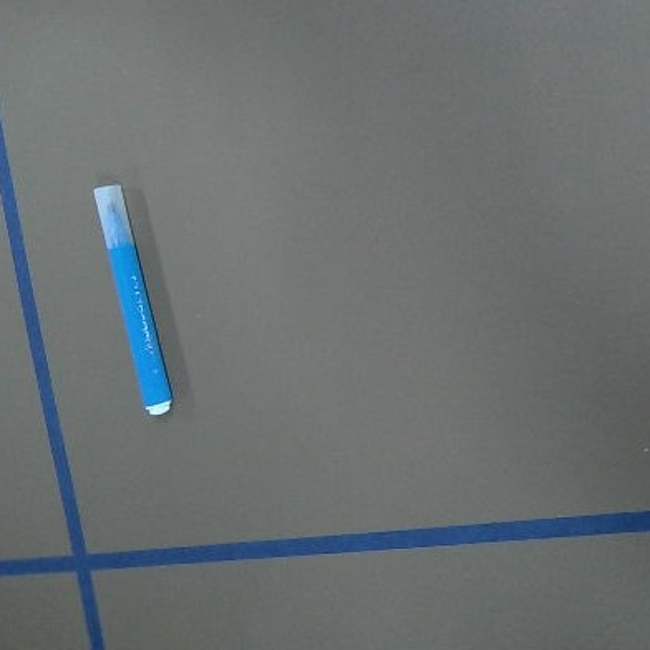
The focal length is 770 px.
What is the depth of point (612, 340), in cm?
37.1
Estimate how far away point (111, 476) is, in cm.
45.7
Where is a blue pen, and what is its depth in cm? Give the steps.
Pixel: (135, 305)
Endpoints: (106, 185), (161, 413)
Size in the image = √((161 − 106)² + (413 − 185)²) = 235 px
Real size ≈ 13.3 cm
Depth = focal length × real size / size in the image = 770 × 13.3 / 235 = 43.6 cm
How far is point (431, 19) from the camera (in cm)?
38.9
